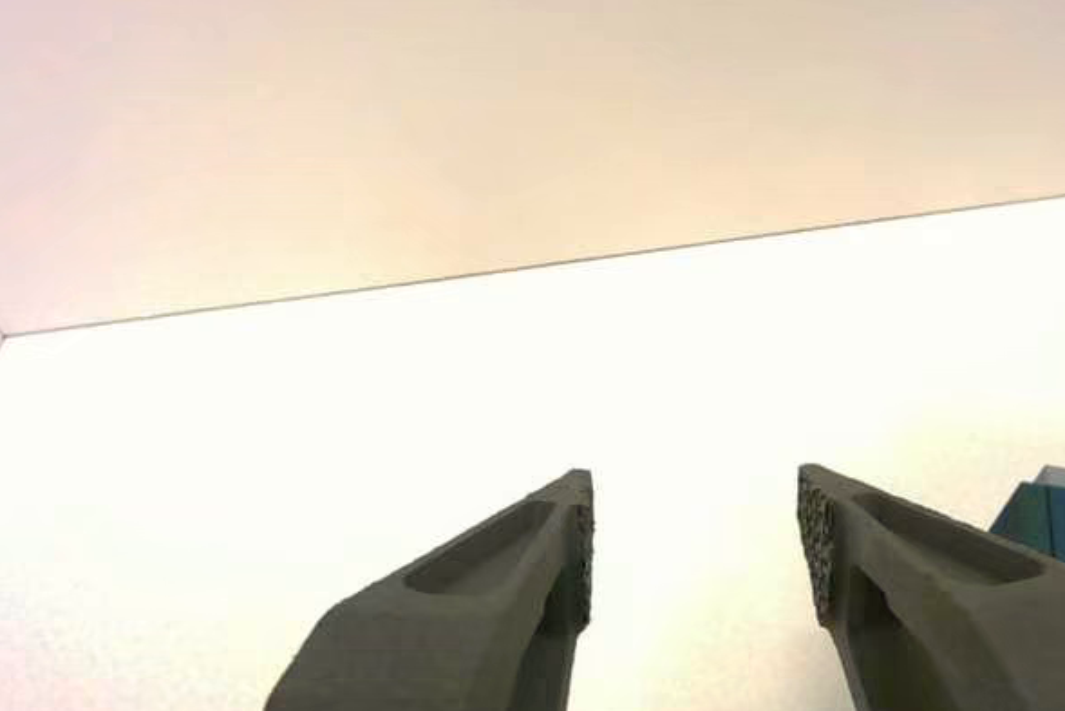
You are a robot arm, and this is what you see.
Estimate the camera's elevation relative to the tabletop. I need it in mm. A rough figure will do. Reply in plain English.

The camera is at 377 mm.

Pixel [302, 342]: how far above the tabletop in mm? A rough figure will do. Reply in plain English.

Its height is 0 mm.

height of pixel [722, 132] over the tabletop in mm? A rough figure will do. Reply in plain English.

Its height is 86 mm.

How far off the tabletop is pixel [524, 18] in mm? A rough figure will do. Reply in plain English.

It's 168 mm up.

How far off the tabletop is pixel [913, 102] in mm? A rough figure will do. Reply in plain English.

Its height is 92 mm.

